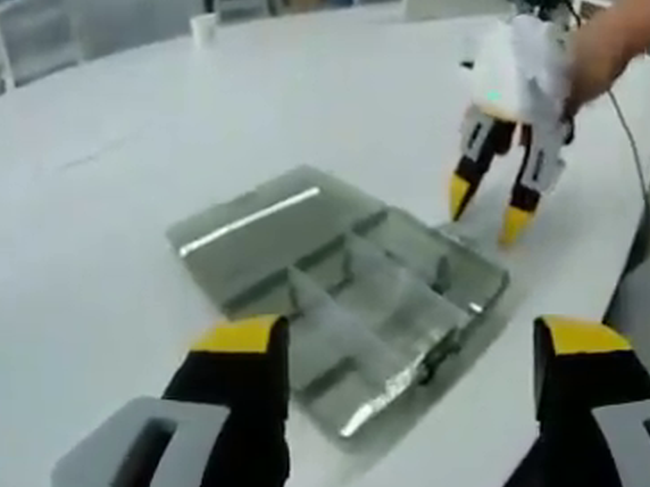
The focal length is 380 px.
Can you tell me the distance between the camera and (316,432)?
224 millimetres

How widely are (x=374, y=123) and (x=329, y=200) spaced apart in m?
0.21

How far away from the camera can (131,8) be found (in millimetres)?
902

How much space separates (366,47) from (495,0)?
1006 mm

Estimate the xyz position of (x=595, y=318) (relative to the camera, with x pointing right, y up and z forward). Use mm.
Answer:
(222, -78, 260)

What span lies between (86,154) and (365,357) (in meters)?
0.48

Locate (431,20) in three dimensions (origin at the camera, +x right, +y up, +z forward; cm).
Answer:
(34.7, 76.1, 109.7)

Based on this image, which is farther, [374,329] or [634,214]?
[634,214]

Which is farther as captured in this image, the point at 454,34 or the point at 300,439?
the point at 454,34

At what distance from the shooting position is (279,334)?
106 mm

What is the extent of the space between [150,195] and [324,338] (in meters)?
0.26

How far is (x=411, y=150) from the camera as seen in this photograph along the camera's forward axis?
45.7 centimetres

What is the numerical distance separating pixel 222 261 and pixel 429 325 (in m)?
0.17

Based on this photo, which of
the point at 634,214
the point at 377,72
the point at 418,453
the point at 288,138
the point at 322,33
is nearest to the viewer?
the point at 418,453

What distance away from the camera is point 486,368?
247 millimetres

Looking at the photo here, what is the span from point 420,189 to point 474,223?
7.4 centimetres

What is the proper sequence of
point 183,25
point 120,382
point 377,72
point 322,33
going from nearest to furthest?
point 120,382, point 377,72, point 322,33, point 183,25

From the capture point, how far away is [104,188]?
411 mm

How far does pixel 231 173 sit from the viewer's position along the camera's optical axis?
428mm

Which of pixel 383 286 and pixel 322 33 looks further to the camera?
pixel 322 33

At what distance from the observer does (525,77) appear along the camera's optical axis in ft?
0.65

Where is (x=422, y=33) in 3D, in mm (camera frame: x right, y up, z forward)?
(268, 603, 941)

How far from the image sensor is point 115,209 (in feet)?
1.25
